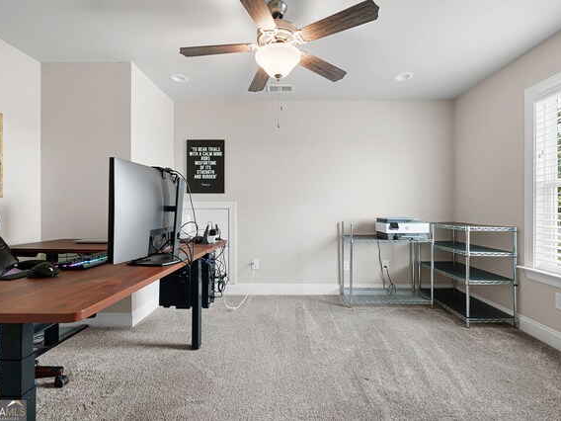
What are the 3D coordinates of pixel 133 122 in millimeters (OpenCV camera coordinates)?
(-1348, -812, 2443)

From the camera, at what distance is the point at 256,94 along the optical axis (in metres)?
3.05

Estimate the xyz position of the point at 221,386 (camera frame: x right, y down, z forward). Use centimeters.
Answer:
(-35, 103, 156)

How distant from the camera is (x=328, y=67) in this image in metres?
1.92

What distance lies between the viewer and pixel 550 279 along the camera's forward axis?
2031 millimetres

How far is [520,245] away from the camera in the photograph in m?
2.33

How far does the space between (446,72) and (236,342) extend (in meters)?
3.08

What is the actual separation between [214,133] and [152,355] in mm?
2385

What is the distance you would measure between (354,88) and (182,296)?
8.82 ft

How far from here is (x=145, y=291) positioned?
2578 mm

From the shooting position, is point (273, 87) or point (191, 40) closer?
point (191, 40)

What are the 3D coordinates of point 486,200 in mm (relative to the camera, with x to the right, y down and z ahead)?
(2091, -106, 2722)

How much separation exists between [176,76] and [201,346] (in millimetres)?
2470

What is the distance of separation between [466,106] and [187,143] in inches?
128

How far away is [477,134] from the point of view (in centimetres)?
284

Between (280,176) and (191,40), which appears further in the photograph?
(280,176)

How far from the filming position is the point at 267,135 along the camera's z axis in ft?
10.7

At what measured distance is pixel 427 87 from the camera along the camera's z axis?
2886 millimetres

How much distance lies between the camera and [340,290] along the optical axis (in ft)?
10.5

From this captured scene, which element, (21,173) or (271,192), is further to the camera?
(271,192)

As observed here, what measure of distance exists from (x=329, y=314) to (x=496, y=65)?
2778 mm
